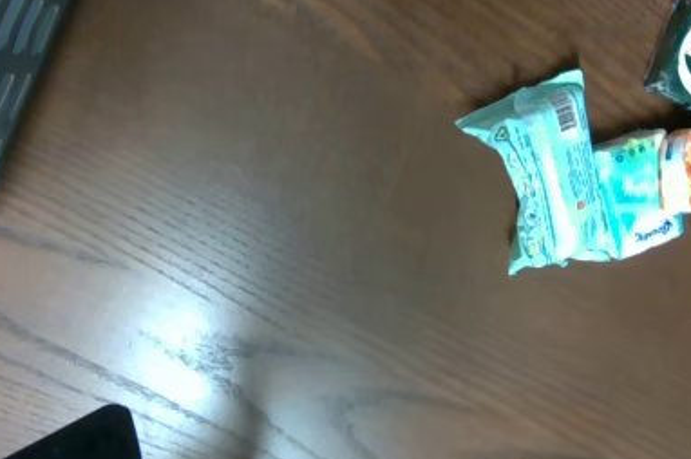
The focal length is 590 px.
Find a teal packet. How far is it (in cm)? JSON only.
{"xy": [530, 125], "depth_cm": 34.5}
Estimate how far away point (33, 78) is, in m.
0.318
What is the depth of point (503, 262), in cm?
39.7
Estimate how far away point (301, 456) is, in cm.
39.7
